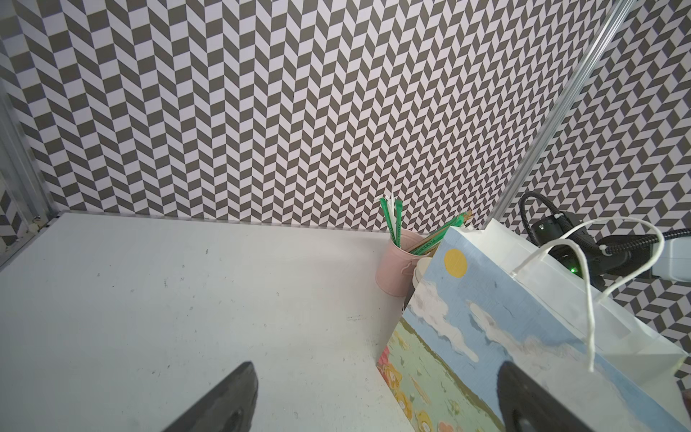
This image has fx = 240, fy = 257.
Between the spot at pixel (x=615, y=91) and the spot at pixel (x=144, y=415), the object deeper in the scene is the spot at pixel (x=615, y=91).
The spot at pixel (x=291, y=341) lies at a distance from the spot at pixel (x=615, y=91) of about 995 millimetres.
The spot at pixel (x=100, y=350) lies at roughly 313 millimetres from the camera.
